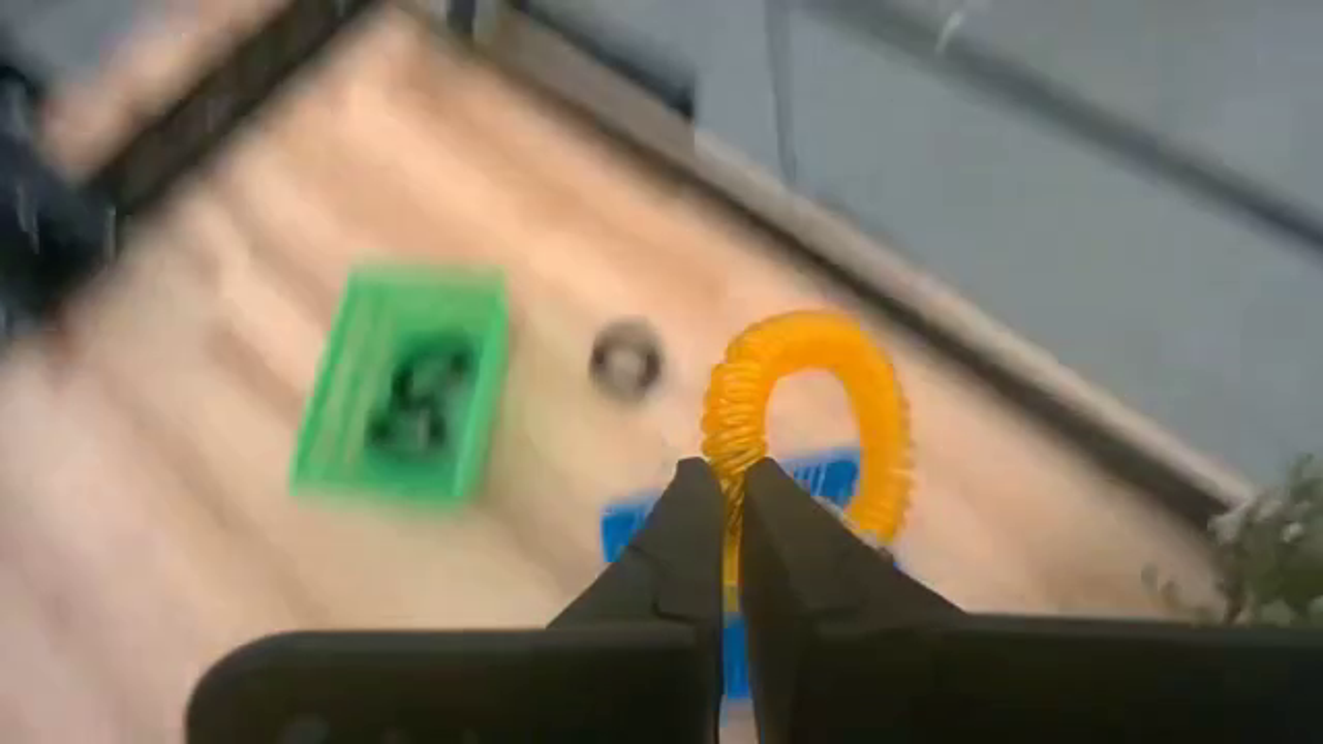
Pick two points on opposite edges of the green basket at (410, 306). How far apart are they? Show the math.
Physical span ~ 15.7 cm
Edges: (384, 492), (427, 267)
Span in the image = sqrt((427 - 384)**2 + (492 - 267)**2) = 229 px
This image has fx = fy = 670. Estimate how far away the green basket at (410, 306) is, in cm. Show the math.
Distance = focal length * physical span / span in the image = 670 * 15.7 / 229 = 45.9 cm
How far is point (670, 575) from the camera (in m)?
0.07
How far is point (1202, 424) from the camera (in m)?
0.44
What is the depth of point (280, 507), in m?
0.47
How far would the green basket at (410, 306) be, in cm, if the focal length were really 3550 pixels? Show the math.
Distance = focal length * physical span / span in the image = 3550 * 15.7 / 229 = 243.4 cm
